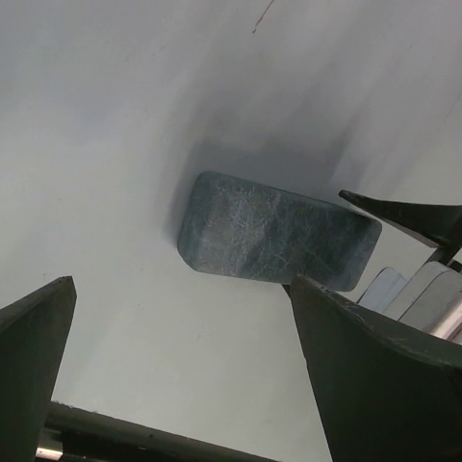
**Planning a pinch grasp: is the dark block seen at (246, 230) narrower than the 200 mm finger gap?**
Yes

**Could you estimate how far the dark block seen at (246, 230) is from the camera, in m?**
0.255 m

